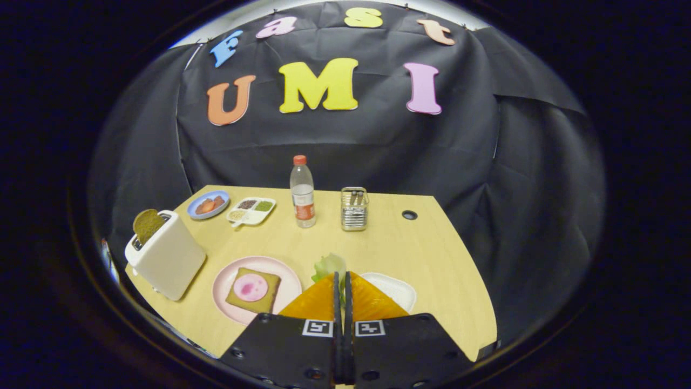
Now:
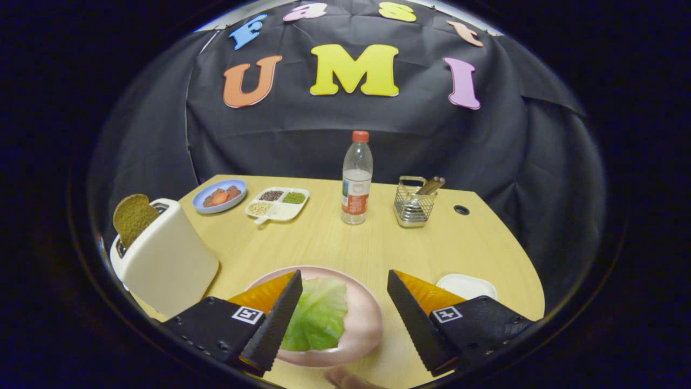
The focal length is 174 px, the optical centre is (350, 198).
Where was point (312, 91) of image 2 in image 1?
[281, 109]
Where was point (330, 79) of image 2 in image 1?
[296, 97]
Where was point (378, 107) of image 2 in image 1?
[339, 121]
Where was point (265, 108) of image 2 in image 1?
[244, 126]
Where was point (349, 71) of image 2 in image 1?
[312, 88]
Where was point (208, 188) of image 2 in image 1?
[199, 198]
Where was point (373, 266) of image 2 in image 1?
[310, 260]
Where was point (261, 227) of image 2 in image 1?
[237, 229]
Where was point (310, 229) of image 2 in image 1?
[271, 231]
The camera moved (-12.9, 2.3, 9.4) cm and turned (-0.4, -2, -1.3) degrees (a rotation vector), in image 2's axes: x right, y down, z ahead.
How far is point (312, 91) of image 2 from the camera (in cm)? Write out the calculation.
Same point in image 1: (281, 109)
Lens distortion: too large to triangulate
Depth by eye ≈ 56.9 cm
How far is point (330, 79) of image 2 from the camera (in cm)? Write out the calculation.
Same point in image 1: (296, 97)
Lens distortion: too large to triangulate
Depth by eye ≈ 53.9 cm
